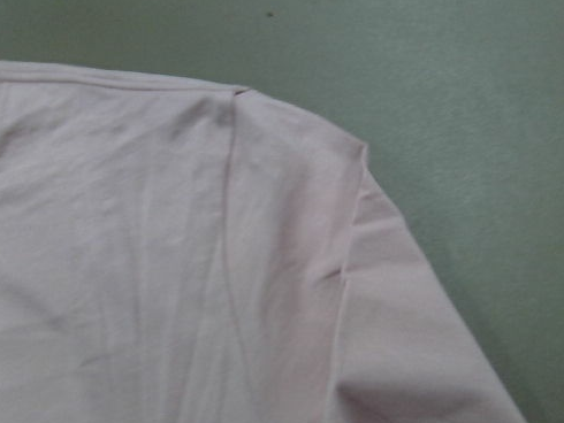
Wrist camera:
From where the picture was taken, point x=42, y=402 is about 21 cm away.
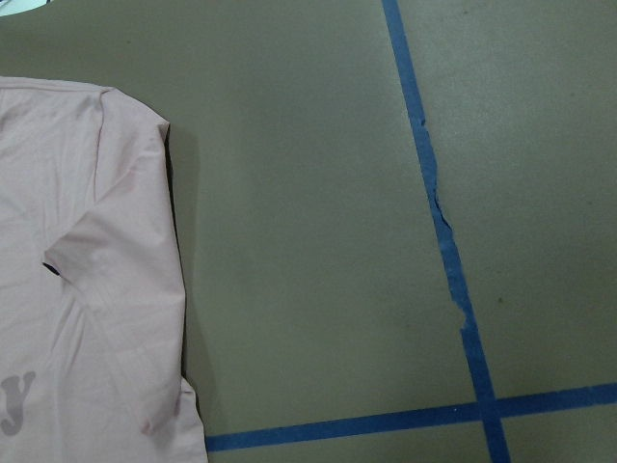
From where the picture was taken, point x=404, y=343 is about 27 cm away.
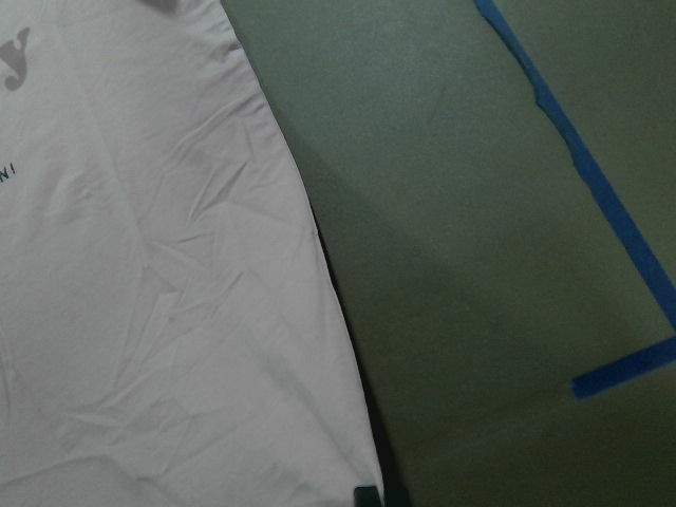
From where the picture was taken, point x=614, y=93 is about 26 cm away.
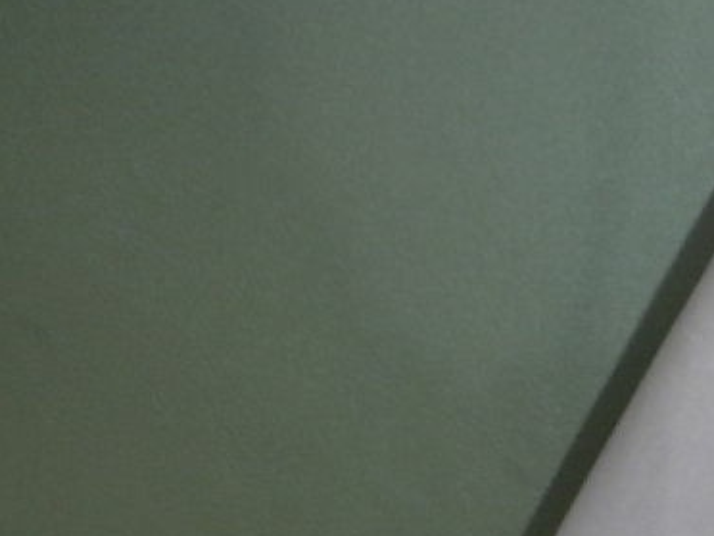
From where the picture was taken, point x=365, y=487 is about 16 cm away.
